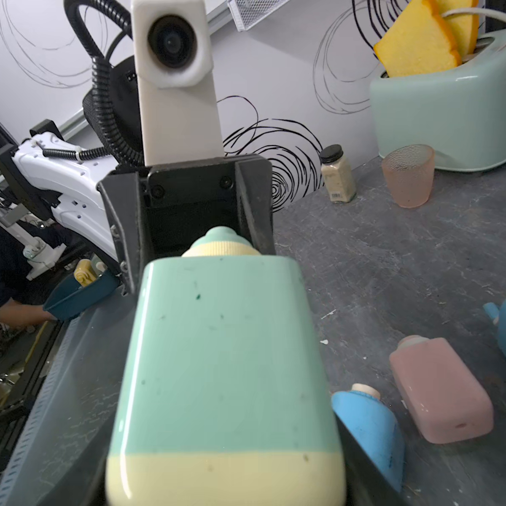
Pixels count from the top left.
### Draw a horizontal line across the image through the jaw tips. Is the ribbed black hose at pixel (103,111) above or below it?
In the image, the ribbed black hose at pixel (103,111) is above the jaw tips.

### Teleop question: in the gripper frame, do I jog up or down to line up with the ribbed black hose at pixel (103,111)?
Shift up.

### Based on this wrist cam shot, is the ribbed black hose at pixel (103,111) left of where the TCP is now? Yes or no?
yes

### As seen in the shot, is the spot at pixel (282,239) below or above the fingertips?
The spot at pixel (282,239) appears above the fingertips in the shot.

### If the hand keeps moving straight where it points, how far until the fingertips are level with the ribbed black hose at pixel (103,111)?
That'd be 17 cm.

